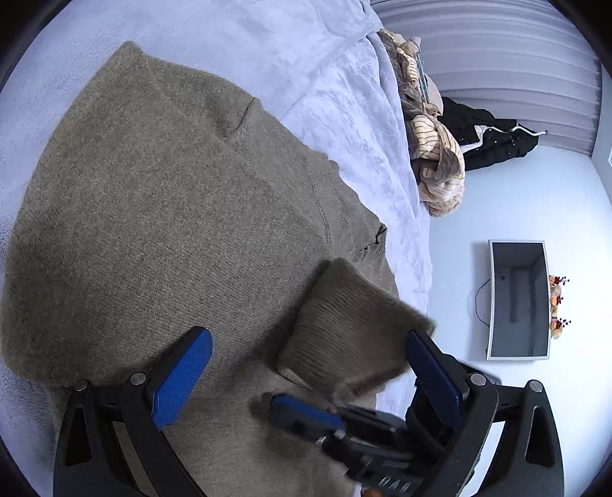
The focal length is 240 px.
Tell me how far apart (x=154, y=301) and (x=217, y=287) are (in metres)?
0.037

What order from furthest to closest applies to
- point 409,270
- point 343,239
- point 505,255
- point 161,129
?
point 505,255 → point 409,270 → point 343,239 → point 161,129

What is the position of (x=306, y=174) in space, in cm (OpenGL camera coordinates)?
(-0.2, 7.0, -18.6)

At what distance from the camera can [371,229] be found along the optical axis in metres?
0.283

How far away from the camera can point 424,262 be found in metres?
0.569

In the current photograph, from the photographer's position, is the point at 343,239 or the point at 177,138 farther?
the point at 343,239

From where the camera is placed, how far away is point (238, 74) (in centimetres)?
12.4

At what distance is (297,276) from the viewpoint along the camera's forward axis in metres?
0.177

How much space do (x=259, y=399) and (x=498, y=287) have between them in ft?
4.825

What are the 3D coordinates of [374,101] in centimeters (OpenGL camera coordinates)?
(11.6, 28.1, -33.9)

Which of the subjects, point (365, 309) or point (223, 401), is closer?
point (223, 401)

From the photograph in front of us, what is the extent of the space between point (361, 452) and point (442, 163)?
0.635 metres

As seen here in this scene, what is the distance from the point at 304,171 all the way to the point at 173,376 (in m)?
0.169

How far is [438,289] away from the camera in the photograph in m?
1.335

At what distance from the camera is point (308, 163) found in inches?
7.45

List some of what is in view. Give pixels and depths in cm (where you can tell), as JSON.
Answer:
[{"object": "lavender bed", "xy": [268, 46]}, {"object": "taupe knit sweater", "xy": [161, 214], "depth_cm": 9.1}, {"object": "ribbed cuff", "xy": [344, 325], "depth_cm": 15.3}, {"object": "pale floor", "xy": [516, 214]}, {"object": "collar", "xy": [333, 207], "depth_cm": 21.3}]

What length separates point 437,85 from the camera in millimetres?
1166

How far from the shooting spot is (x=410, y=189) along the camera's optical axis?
475mm
